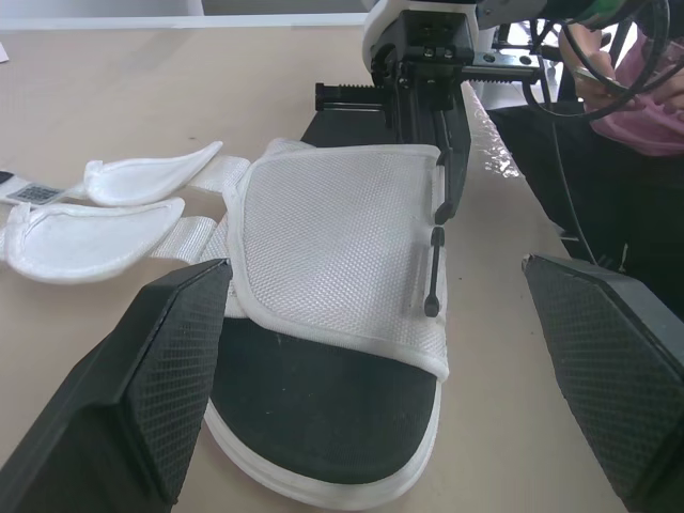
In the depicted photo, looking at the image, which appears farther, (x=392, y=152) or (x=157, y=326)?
(x=392, y=152)

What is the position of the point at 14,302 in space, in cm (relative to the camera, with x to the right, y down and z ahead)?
(-15.2, 2.2, 19.1)

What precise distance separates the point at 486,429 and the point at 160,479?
124 millimetres

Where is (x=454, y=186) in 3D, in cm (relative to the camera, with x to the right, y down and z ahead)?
(4.7, -3.0, 17.8)

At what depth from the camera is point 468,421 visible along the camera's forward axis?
15.5 cm

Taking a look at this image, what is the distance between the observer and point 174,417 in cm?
6.9

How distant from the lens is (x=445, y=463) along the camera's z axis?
0.465ft

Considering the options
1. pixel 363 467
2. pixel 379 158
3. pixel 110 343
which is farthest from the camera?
pixel 379 158

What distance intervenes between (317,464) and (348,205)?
9.8cm

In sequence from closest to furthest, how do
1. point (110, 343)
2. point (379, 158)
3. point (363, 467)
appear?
point (110, 343), point (363, 467), point (379, 158)

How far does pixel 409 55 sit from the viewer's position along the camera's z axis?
0.650ft

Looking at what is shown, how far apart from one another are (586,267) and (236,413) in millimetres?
114

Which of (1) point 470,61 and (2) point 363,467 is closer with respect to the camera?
(2) point 363,467

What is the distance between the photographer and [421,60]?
201mm

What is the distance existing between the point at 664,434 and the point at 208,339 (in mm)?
77

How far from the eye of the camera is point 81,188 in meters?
0.26

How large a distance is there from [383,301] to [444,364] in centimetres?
2.9

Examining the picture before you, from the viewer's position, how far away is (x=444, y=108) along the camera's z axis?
0.693 feet

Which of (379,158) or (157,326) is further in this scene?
(379,158)

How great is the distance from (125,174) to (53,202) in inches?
1.75

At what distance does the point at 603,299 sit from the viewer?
6.9 cm

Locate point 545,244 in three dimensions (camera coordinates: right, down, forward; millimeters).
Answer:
(118, -7, 244)

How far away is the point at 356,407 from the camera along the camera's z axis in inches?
5.62
